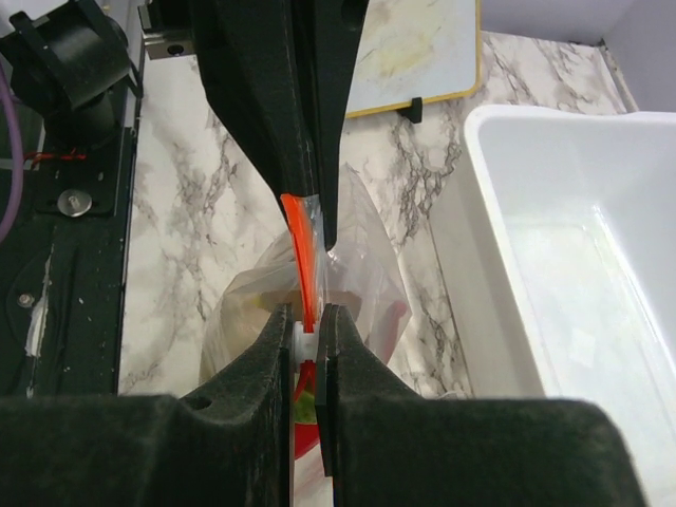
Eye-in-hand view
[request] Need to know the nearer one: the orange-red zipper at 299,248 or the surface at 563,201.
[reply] orange-red zipper at 299,248
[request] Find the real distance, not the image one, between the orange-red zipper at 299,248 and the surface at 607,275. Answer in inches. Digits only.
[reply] 21.1
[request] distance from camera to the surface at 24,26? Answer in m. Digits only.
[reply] 0.330
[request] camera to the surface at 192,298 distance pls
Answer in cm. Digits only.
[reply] 43.0
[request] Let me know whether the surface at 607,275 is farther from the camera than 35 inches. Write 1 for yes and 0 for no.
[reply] 0
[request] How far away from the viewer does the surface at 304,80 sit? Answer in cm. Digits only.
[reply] 13.9
